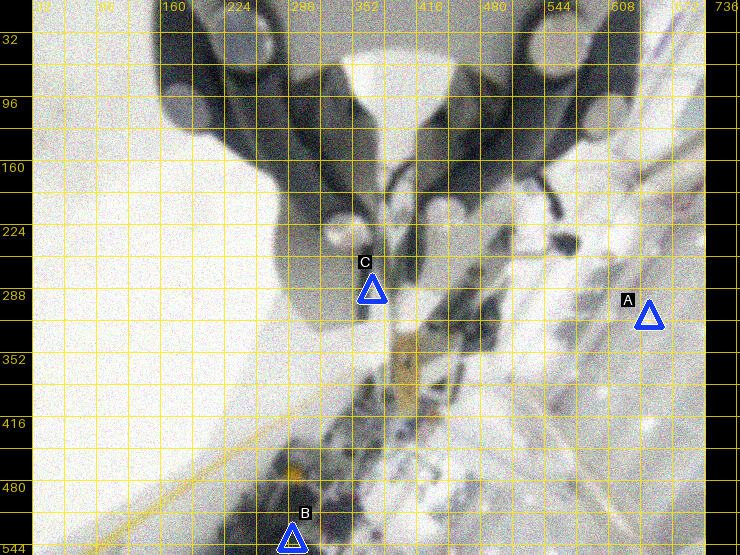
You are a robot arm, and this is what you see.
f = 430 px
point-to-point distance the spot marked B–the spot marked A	5168 millimetres
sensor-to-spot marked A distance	5376 millimetres
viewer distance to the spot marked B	3668 millimetres
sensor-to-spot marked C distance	101 millimetres
